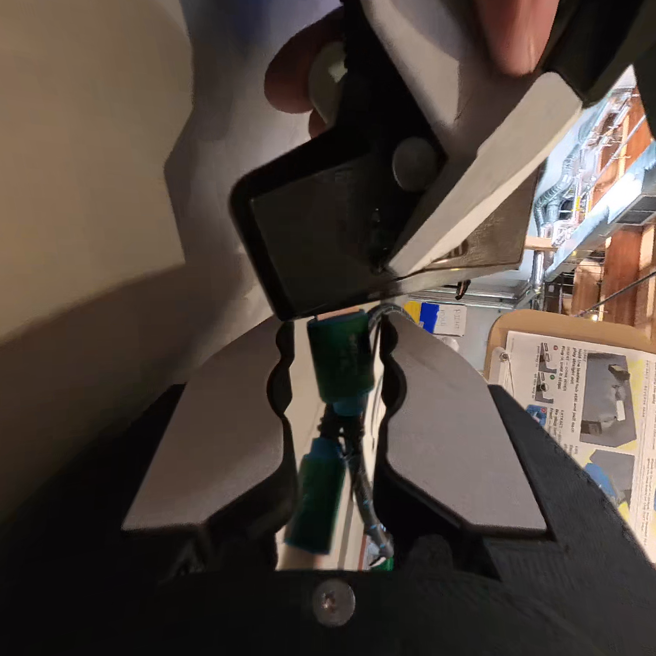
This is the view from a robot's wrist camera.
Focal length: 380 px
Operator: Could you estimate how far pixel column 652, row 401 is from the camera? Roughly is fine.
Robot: roughly 50 centimeters
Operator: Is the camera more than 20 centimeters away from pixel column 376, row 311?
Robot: no
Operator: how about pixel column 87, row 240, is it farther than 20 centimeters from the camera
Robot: no
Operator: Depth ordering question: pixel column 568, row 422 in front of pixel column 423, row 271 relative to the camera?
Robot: no
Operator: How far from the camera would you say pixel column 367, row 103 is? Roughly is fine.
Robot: roughly 10 centimeters
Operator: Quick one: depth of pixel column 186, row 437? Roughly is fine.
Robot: roughly 8 centimeters
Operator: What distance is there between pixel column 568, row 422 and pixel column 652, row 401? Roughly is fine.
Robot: roughly 12 centimeters
